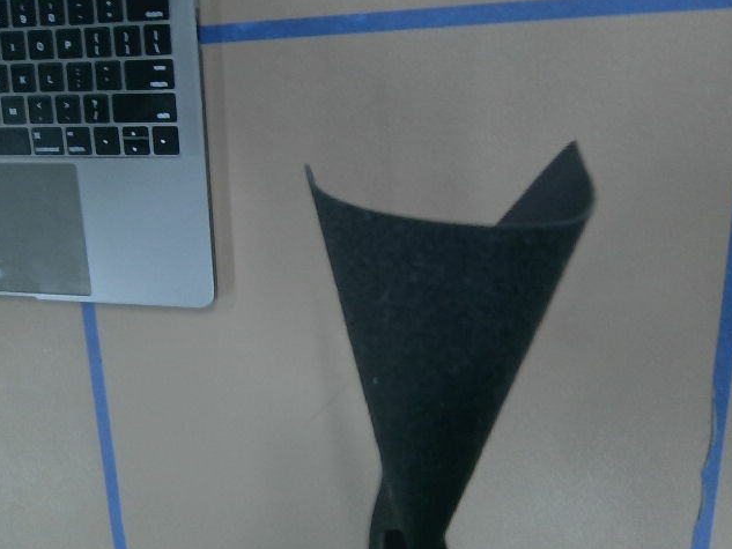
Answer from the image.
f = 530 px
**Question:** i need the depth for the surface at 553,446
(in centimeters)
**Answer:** 32

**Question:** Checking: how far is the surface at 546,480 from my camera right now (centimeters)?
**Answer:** 33

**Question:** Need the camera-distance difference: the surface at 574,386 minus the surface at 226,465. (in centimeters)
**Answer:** -5

